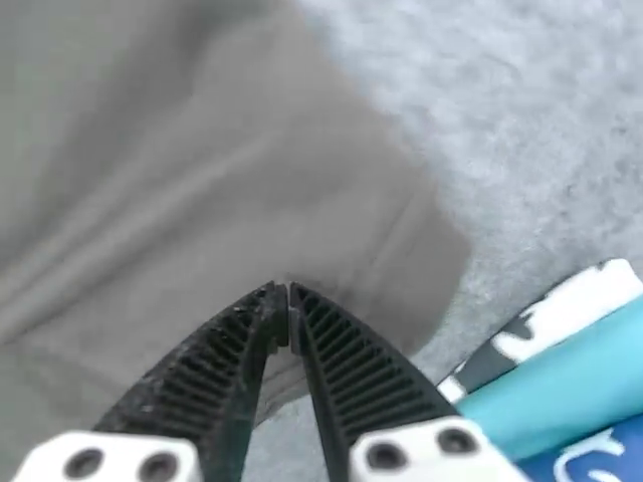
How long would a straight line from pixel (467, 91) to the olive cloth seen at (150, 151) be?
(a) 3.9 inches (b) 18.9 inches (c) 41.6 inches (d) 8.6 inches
a
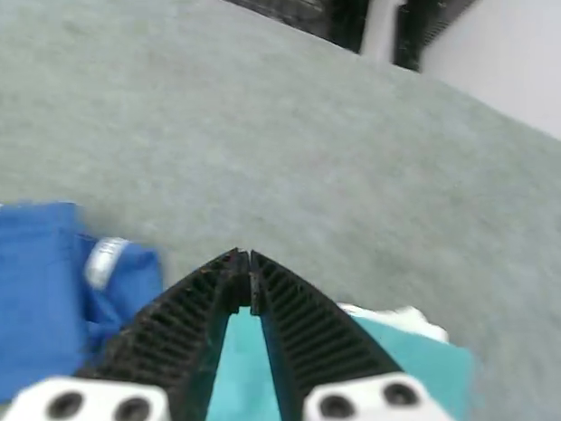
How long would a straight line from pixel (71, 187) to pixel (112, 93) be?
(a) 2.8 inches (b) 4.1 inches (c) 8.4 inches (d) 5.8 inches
a
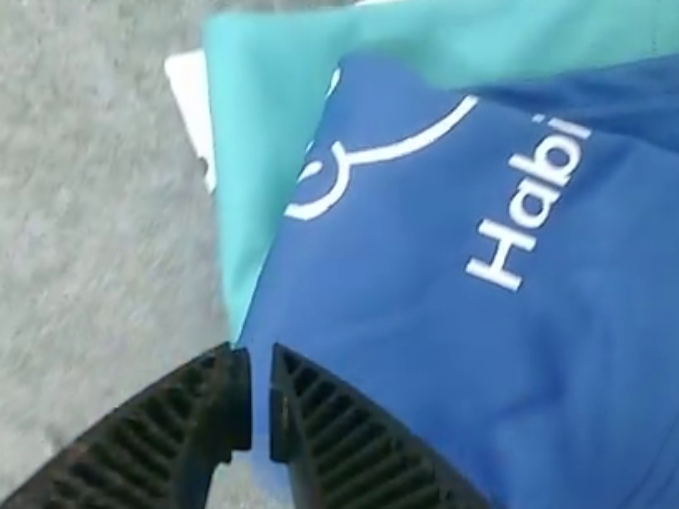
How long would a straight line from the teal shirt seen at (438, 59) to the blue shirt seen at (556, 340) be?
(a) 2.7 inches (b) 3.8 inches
b
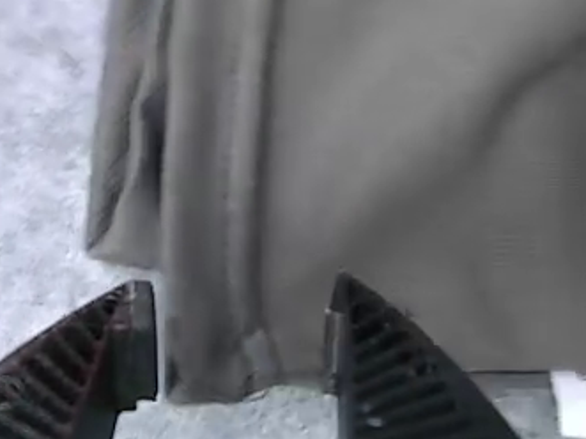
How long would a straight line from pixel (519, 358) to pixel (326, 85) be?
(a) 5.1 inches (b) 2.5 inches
b
